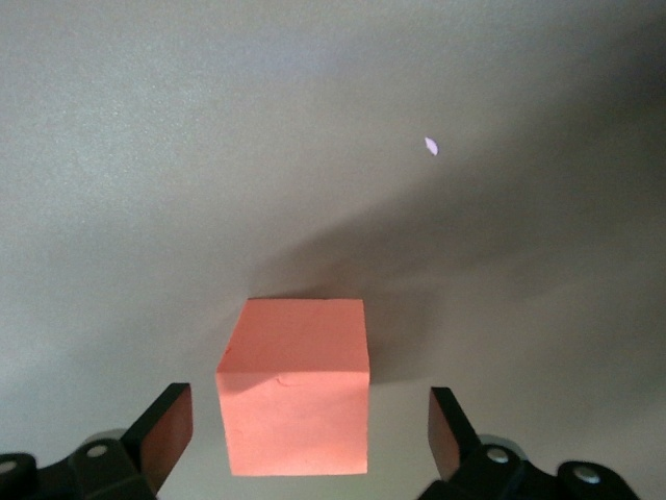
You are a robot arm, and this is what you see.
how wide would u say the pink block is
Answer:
6.2 centimeters
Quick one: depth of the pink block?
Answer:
16.2 centimeters
